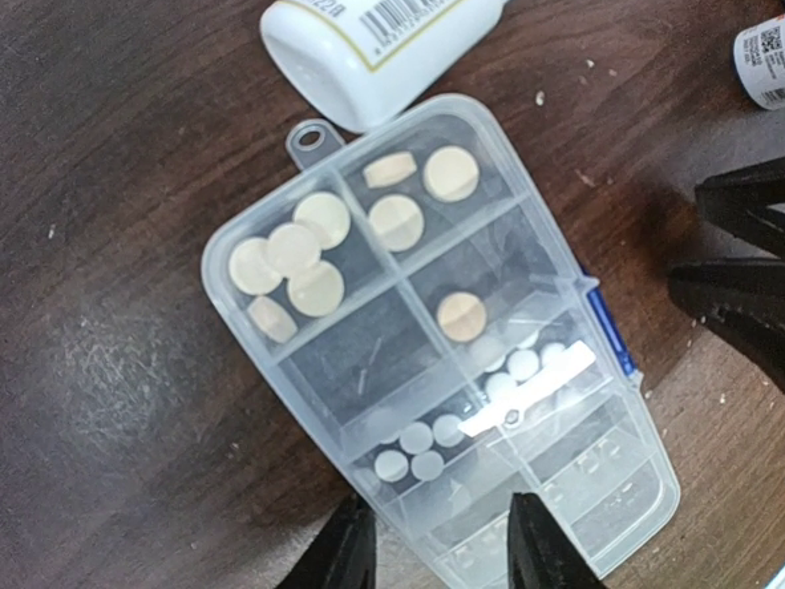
Query: Is the robot's tool lined up with the pill box at 379,379, allowing 2.1 centimeters of error? Reply YES or NO.
Result: NO
Query: The white bottle at 376,24 relative to the end effector axis, up/down, as seen from the wrist camera? Answer in a sentence.
Result: The up/down offset of the white bottle at 376,24 from the tool axis, in the gripper frame, is 10 centimeters up.
Query: How far must I translate sideways so my jaws align with the white bottle at 376,24? Answer in a sentence.
Result: The left-right offset of the white bottle at 376,24 with respect to the end effector is 1 centimeter left.
